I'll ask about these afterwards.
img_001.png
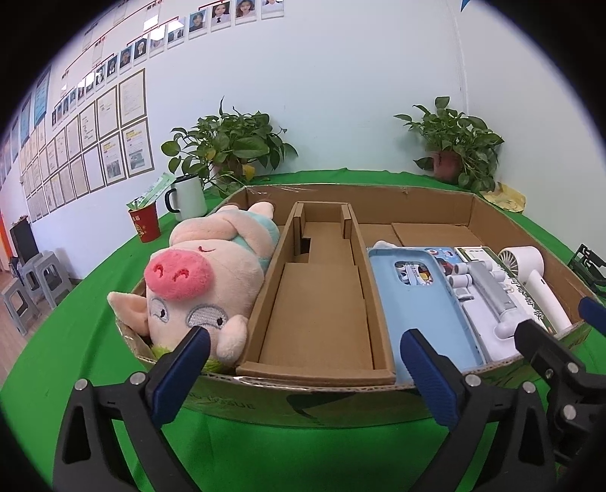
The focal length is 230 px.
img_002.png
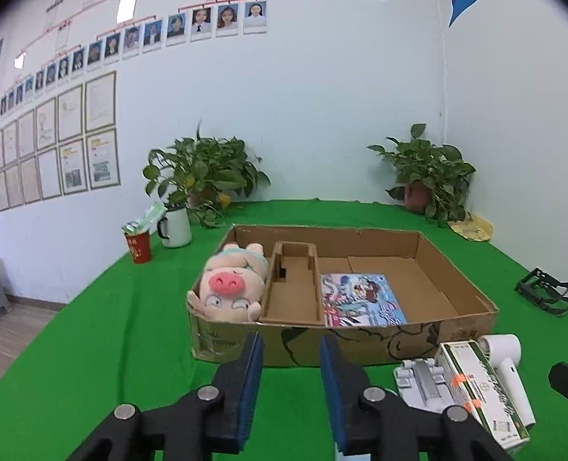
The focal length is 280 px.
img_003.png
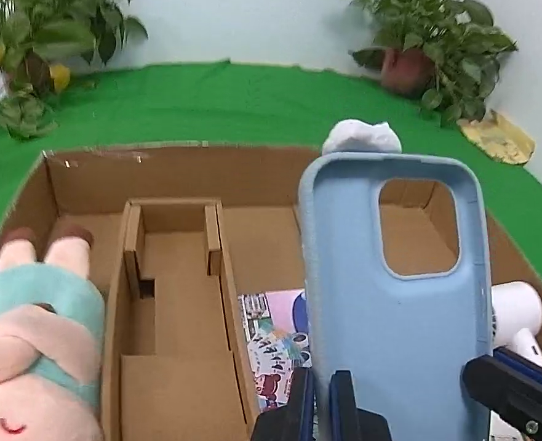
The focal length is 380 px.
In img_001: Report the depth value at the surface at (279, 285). Depth: 17.3 cm.
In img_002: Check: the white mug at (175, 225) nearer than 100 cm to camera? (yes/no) Yes.
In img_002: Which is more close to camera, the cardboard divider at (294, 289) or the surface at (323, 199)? The cardboard divider at (294, 289) sits closer.
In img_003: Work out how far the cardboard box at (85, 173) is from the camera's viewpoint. 31.4 cm.
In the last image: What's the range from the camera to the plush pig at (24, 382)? That's 12.0 cm.
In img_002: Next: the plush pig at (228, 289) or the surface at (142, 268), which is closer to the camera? The plush pig at (228, 289), it seems.
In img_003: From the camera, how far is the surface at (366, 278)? That's 12.7 cm.
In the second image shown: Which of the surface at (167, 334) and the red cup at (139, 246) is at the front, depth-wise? The surface at (167, 334), it seems.
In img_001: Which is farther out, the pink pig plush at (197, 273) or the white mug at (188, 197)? The white mug is the more distant one.
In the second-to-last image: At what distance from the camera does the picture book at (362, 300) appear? Roughly 36.3 cm.
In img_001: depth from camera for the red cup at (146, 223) That's 38.2 cm.
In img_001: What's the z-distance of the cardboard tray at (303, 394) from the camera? It's roughly 8.3 cm from the lens.
